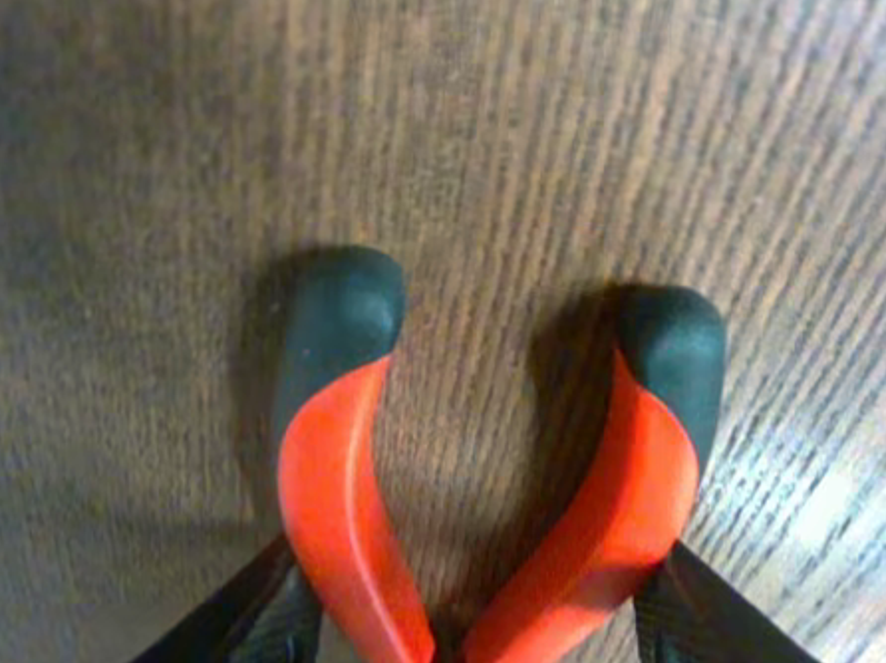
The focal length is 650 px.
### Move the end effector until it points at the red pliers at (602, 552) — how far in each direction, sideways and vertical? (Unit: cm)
1.7 cm to the right / 1.0 cm up

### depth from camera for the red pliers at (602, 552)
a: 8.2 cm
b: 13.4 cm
a: 8.2 cm

